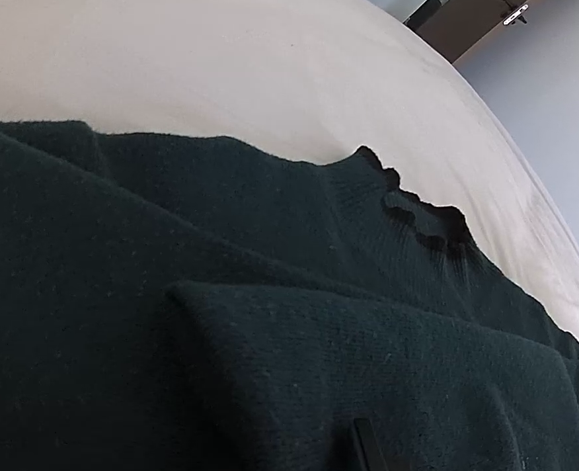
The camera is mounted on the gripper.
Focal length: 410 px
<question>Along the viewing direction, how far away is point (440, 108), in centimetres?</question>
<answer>55.5</answer>
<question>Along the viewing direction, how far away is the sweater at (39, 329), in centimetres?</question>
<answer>7.7</answer>
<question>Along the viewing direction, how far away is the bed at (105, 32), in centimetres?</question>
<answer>19.4</answer>
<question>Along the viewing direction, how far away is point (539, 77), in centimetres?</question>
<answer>167.0</answer>
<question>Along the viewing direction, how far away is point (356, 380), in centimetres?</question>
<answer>10.9</answer>
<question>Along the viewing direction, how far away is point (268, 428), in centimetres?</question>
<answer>8.3</answer>
